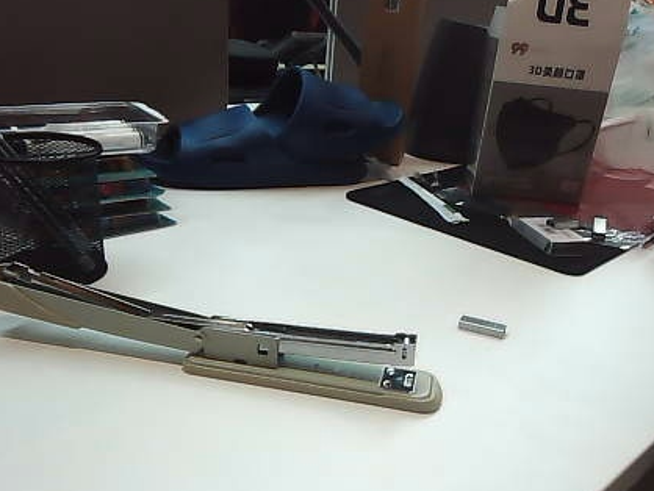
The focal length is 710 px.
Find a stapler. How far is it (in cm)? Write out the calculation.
Location: (359, 366)
Opposite edges: (206, 376), (217, 316)
Apparent size = sqrt((217 - 206)**2 + (376 - 316)**2) = 61 px
Physical size ~ 3.9 cm
Depth = focal length * physical size / apparent size = 710 * 3.9 / 61 = 45.4 cm
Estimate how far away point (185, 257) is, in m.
0.606
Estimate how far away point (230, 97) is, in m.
1.243
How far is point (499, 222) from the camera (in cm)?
74.3
